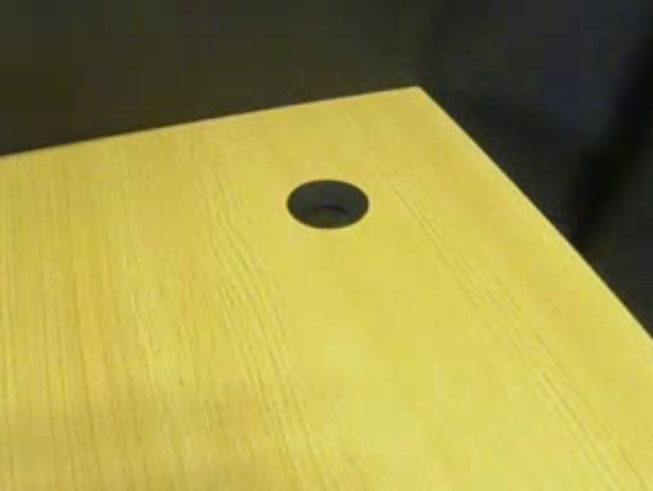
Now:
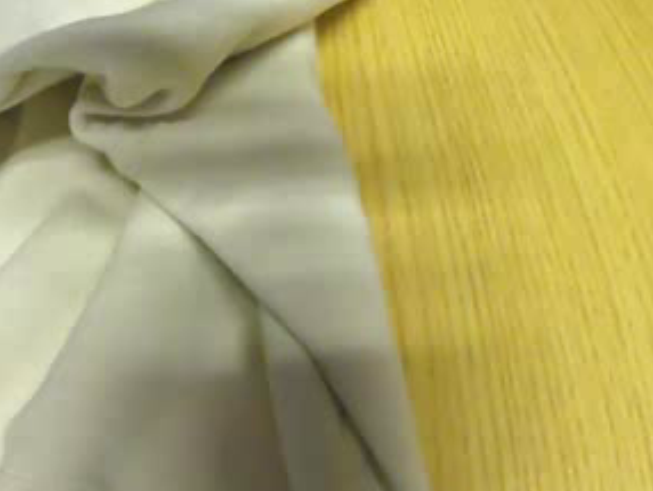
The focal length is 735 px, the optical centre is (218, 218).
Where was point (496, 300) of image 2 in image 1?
out of view
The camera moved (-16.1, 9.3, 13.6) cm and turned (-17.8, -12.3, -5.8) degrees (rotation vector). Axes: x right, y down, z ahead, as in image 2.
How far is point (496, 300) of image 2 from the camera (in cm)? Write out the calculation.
Same point in image 1: out of view, so can't triangulate
Depth by eye ≈ 18.0 cm
